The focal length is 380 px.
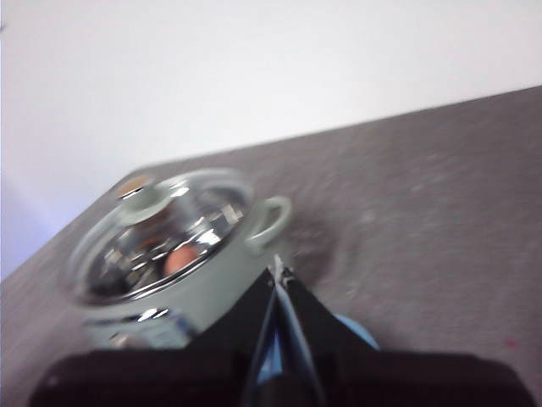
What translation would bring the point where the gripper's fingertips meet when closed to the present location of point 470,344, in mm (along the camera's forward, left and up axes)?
(205, -170, -100)

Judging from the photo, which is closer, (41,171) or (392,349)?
(392,349)

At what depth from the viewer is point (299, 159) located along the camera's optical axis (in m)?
0.779

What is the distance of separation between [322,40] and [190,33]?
28.9cm

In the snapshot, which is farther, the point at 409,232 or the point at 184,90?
the point at 184,90

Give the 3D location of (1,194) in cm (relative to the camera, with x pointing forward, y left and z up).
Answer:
(124.7, 90.1, 2.5)

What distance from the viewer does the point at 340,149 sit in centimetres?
74.6

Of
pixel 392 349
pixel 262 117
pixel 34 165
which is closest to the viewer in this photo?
pixel 392 349

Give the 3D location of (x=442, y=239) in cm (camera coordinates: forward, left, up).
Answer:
(45.3, -19.4, -4.4)

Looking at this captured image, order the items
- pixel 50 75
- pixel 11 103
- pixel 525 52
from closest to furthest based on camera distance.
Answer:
pixel 525 52 < pixel 50 75 < pixel 11 103

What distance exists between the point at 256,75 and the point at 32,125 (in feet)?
2.525

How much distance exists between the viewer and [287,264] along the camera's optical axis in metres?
0.458

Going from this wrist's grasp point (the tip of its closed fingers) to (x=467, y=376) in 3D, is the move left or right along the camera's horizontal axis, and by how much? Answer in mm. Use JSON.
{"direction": "right", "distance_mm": 27}

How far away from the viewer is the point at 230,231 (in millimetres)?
373

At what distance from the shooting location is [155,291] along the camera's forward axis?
1.119ft

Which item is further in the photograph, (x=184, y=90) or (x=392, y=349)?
(x=184, y=90)

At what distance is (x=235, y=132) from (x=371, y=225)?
531mm

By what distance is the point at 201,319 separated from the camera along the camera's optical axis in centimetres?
36.1

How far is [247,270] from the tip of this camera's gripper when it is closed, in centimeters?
25.6

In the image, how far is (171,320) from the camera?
0.349m

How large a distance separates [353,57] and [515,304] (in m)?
0.544

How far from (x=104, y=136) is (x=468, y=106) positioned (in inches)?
36.85

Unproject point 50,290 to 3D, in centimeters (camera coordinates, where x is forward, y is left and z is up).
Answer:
(70.7, 41.9, -16.3)

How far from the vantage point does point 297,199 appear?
649 millimetres

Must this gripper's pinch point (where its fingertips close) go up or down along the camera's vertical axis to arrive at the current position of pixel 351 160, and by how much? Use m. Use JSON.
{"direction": "up", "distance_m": 0.101}

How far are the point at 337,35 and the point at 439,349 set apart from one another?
58.7cm

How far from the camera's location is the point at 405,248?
46.4 cm
